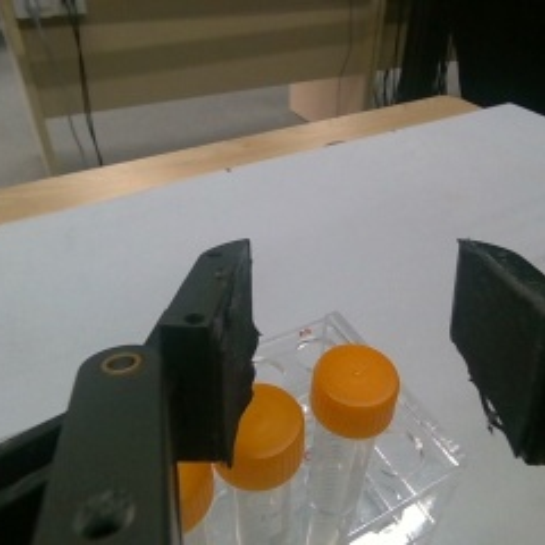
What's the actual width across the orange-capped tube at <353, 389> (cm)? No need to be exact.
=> Looks like 2cm.
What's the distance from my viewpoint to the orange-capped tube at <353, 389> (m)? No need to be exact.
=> I'd say 0.11m.
